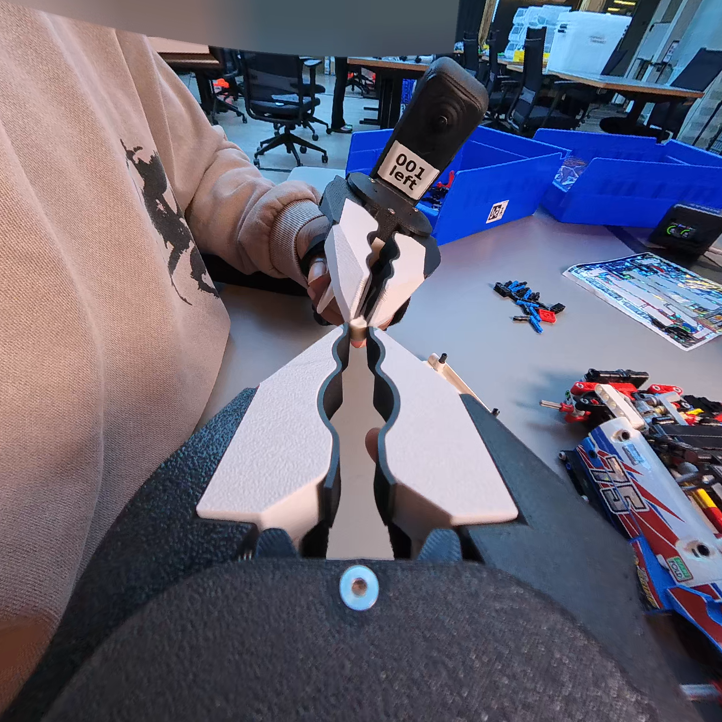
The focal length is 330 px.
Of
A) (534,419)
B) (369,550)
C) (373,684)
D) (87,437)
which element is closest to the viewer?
(373,684)

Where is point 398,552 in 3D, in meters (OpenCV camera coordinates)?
(0.022, 0.111, 0.190)

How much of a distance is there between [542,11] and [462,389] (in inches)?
214.31

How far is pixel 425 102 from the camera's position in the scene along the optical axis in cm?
20.4

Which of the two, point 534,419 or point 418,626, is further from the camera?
point 534,419

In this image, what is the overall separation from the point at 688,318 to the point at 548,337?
18.5cm

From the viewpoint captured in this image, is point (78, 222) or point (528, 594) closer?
point (528, 594)

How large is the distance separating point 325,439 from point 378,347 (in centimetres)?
4.8

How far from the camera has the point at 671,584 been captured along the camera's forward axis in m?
0.166

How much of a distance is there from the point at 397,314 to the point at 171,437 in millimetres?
173

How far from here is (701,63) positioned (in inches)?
105.89

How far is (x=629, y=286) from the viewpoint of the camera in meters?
0.414

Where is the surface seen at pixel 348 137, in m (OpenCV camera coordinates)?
(-0.142, -2.496, 3.631)

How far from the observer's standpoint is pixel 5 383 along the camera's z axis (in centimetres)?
13.3

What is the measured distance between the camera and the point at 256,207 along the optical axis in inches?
12.56

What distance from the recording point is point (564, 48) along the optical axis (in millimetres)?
3233

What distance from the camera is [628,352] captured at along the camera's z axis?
33.2 cm

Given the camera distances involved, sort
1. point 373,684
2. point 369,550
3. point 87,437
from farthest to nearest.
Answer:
point 369,550 → point 87,437 → point 373,684

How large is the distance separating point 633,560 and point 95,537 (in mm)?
287

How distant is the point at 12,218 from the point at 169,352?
106 millimetres

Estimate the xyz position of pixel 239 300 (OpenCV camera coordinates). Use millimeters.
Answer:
(-131, -66, 352)

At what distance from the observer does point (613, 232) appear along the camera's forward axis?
0.557m
